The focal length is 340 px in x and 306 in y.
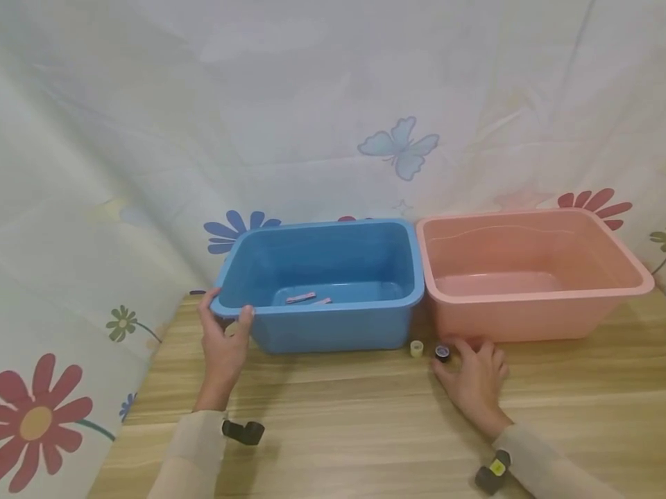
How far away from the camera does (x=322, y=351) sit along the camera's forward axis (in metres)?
0.635

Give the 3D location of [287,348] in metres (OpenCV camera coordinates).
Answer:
(-0.081, 0.200, 0.625)

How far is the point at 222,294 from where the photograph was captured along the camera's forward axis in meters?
0.561

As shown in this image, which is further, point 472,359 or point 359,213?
point 359,213

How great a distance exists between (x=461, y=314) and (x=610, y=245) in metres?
0.276

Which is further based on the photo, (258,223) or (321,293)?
(321,293)

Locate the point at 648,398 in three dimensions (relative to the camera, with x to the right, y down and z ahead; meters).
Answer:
(0.469, 0.245, 0.468)

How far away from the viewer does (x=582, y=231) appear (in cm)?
58.6

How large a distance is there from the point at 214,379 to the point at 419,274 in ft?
1.108

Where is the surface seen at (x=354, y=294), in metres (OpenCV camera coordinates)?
(0.048, 0.111, 0.748)

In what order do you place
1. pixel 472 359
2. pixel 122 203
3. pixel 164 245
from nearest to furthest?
pixel 472 359 → pixel 122 203 → pixel 164 245

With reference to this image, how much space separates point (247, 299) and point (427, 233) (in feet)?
1.225

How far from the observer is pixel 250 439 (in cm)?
46.1

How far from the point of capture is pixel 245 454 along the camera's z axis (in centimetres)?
52.2

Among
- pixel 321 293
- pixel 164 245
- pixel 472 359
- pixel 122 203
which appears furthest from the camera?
pixel 321 293

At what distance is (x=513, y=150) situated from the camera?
0.526m

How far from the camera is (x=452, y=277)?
0.724 metres

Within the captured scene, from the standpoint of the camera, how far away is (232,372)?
1.611 ft

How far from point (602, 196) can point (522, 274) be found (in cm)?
21.3

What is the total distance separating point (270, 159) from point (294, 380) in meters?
0.418

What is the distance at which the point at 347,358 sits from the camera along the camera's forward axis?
0.624 meters

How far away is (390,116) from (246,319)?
1.255ft

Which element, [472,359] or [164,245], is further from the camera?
[164,245]
